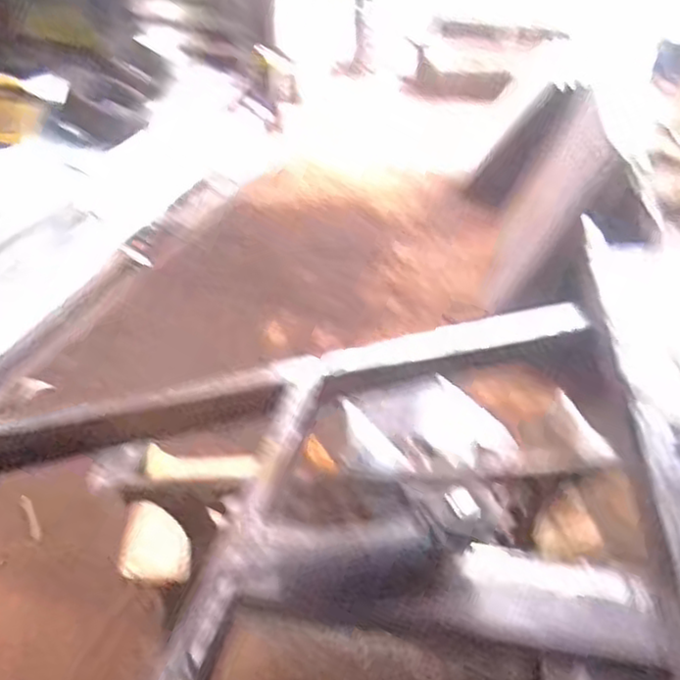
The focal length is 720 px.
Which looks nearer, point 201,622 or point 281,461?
point 201,622

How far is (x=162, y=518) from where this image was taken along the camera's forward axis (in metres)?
1.62

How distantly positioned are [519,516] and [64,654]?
119.5cm

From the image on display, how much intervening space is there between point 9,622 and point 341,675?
851 millimetres

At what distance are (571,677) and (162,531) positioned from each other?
1.05m

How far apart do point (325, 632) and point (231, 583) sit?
108.7cm

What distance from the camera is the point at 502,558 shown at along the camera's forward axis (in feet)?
2.92

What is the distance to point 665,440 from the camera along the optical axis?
3.322 ft

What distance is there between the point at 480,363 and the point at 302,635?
0.98 meters

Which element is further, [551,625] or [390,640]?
[390,640]

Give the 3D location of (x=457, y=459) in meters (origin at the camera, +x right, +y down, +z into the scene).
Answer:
(0.273, 0.277, 1.680)

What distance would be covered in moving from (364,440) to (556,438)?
1.451 ft

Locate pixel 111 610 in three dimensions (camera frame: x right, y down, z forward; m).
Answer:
(-0.603, 0.715, 1.902)

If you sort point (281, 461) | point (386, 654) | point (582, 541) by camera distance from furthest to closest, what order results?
1. point (386, 654)
2. point (582, 541)
3. point (281, 461)

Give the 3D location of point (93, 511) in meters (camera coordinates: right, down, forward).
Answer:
(-0.714, 0.498, 2.089)

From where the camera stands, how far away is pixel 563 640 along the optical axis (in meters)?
0.86

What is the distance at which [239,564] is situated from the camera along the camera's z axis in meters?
0.87

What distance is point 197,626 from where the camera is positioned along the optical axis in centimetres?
81.6

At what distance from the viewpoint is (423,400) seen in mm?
1690

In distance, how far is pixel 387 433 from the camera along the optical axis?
1.70 meters

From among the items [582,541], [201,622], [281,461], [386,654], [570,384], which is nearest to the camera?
[201,622]

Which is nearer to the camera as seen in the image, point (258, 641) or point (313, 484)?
point (313, 484)

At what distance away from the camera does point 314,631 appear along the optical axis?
1.83 metres
